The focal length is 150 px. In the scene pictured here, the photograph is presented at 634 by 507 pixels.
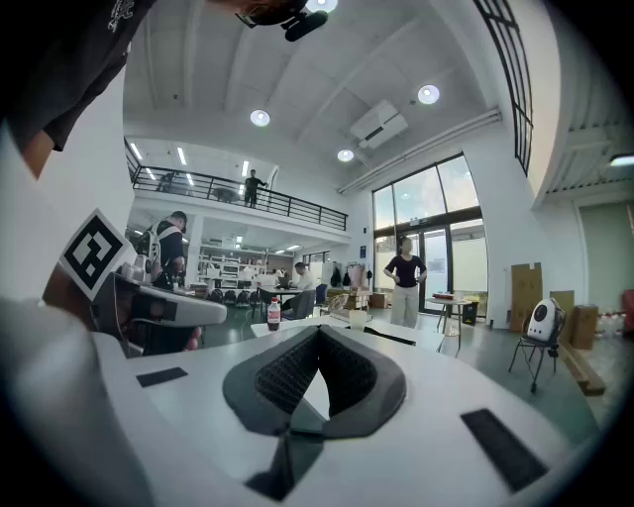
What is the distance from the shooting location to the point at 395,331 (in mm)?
693

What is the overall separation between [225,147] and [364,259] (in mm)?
5860

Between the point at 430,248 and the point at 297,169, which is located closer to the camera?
the point at 430,248

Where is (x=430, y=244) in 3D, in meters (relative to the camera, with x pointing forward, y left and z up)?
(3.595, -3.134, 0.225)

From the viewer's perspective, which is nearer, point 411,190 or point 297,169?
point 411,190

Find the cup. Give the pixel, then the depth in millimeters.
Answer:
[358,318], 638 millimeters

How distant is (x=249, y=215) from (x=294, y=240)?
200.5cm

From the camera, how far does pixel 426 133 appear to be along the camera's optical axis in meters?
3.034

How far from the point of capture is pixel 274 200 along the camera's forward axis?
15.238 feet

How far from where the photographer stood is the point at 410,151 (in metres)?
3.478

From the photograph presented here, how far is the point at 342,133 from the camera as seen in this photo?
4014 millimetres

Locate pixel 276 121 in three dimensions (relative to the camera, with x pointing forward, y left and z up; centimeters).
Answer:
(357.0, 122.6, 393.6)

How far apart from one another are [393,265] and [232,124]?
5602 mm

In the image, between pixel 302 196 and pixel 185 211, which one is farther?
pixel 302 196

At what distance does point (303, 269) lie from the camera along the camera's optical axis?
112.70 inches

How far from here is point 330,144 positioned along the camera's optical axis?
176.62 inches

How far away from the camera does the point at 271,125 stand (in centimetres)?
367.6

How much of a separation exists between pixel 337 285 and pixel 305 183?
401.3 centimetres
